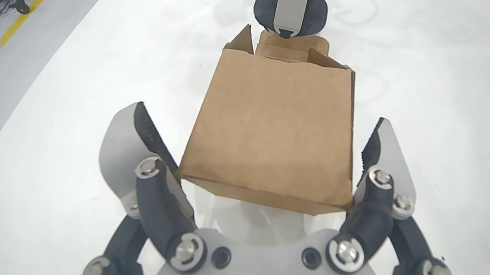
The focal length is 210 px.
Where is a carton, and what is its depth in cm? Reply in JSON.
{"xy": [282, 94], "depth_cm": 11.3}
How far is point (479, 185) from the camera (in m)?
0.170
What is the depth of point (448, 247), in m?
0.149
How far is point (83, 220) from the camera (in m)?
0.154
